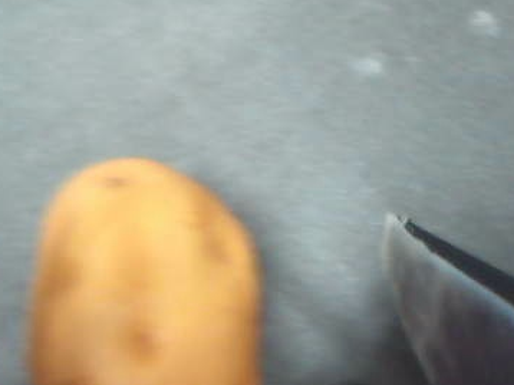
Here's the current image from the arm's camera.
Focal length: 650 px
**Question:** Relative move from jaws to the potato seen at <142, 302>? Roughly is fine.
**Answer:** It's 0 inches left, 1 inch down and 0 inches forward.

